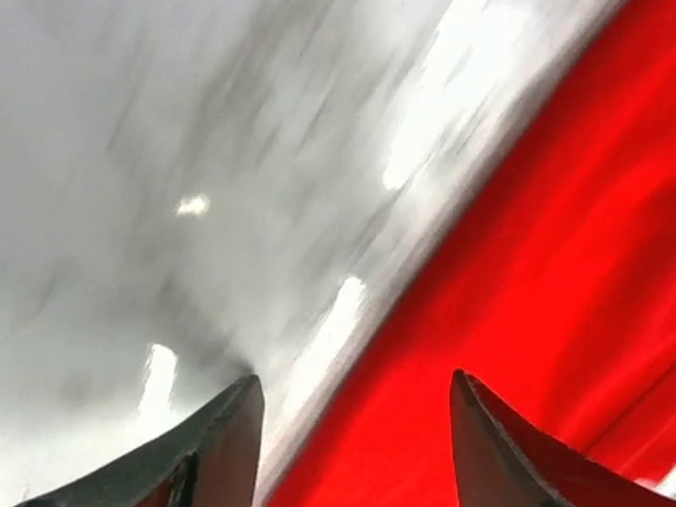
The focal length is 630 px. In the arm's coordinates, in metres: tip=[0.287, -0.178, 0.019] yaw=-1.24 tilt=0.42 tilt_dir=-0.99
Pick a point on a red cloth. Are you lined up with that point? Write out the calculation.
Red cloth: at (664, 236)
Going straight down, the gripper lands at: (334, 355)
Offset right in the image: about 0.092 m
Offset up in the image: about 0.015 m
Image right, in the arm's axes = (cos(yaw), sin(yaw)) = (cos(-1.24), sin(-1.24)) = (0.325, -0.946)
Image up, in the arm's axes = (-sin(yaw), cos(yaw)) = (0.946, 0.325)
Move = offset right * image right + offset up * image up = 0.092 * (0.325, -0.946) + 0.015 * (0.946, 0.325) = (0.044, -0.082) m
Target = tip + move = (0.287, -0.178) + (0.044, -0.082) = (0.331, -0.260) m
Distance to move = sqrt(0.044^2 + (-0.082)^2) = 0.093 m
Lined up (within 0.02 m)? 0.093 >= 0.02, so no
